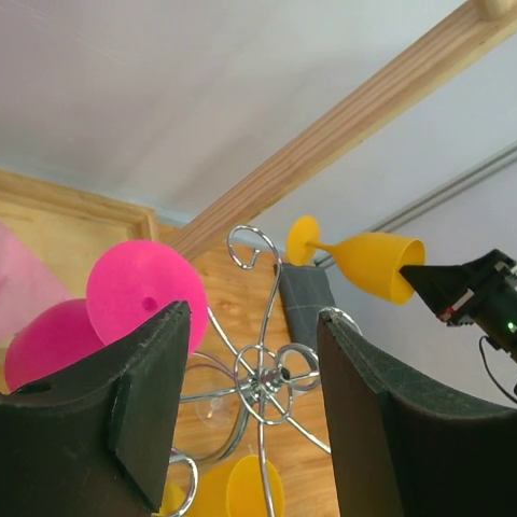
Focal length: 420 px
The orange-yellow plastic cup at pixel column 221, row 492, left of the hand or right of it? Left.
Robot self-check: advance 2 cm in gripper direction; still short of the orange-yellow plastic cup at pixel column 221, row 492? Yes or no? No.
